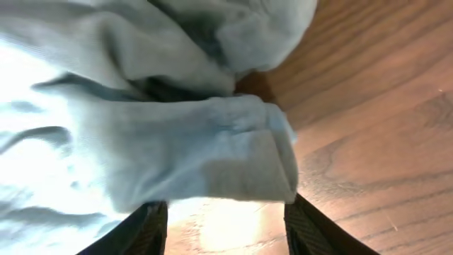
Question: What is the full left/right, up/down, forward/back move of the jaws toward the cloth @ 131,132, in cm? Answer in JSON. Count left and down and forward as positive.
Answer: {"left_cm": 3.5, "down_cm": -3.3, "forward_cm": 0.7}

